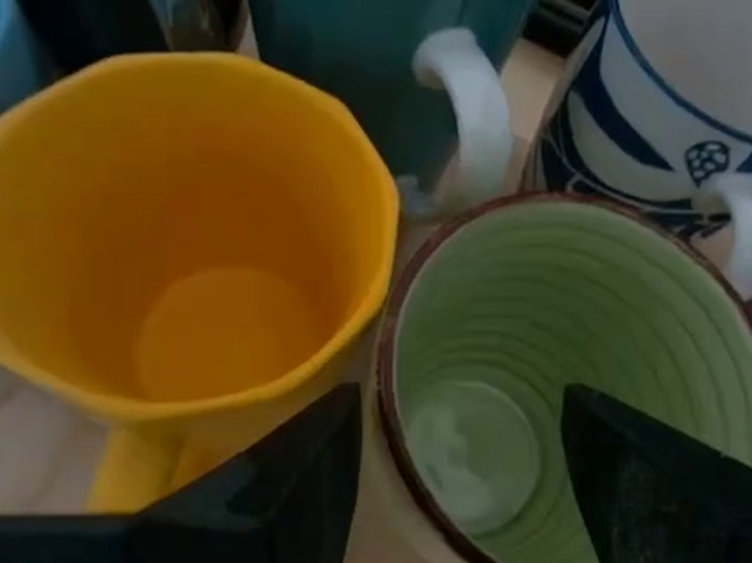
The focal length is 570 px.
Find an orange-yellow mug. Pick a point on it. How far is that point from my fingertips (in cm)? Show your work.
Where the fingertips would meet: at (472, 416), depth ≈ 11.0 cm
Orange-yellow mug: at (174, 217), depth ≈ 17.7 cm
Ahead = object depth - fingertip depth = 17.7 - 11.0 = 6.7 cm
Right of the fingertips ≈ -8.7 cm
Down from the fingertips ≈ -5.0 cm
Total distance = sqrt(ahead^2 + right^2 + down^2) = sqrt(6.7^2 + (-8.7)^2 + (-5.0)^2) = 12.1 cm
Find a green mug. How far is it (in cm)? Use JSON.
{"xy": [553, 296], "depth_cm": 15.8}
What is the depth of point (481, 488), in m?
0.18
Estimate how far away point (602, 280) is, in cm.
14.9
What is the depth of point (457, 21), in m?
0.15
